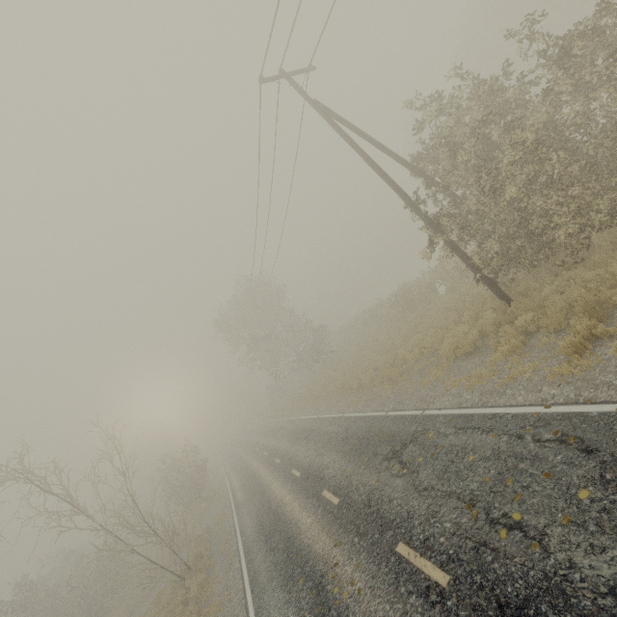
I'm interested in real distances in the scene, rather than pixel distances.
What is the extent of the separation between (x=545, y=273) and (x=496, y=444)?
7607 millimetres

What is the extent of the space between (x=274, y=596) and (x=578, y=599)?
7.75 metres

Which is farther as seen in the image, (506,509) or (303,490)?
(303,490)

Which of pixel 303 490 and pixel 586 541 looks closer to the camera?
pixel 586 541

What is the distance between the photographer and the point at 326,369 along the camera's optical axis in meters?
33.8

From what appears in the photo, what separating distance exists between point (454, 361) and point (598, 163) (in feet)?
22.9

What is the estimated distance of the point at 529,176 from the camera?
26.9 ft

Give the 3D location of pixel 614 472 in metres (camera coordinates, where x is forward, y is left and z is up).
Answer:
(4.25, -4.22, -2.26)

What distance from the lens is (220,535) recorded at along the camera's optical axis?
688 inches

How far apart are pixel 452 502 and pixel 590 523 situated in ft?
7.80

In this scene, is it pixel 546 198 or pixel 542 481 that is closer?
pixel 542 481

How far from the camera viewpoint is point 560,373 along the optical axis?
6773 mm

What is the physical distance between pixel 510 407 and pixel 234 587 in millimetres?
11385

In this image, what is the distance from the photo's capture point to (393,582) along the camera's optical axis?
5.61 metres

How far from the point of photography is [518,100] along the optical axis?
1039 cm

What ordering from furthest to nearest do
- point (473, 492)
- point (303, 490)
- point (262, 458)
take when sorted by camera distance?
point (262, 458)
point (303, 490)
point (473, 492)

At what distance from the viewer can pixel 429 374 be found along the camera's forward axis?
39.7 feet

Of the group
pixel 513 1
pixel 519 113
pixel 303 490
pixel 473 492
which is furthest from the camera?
pixel 513 1

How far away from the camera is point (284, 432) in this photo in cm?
2436

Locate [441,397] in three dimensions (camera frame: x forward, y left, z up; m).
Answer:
(10.00, -4.30, -2.89)

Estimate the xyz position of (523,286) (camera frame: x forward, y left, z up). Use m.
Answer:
(10.69, -7.46, 0.75)

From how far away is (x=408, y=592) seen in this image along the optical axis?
524cm

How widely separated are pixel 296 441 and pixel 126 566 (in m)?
26.2
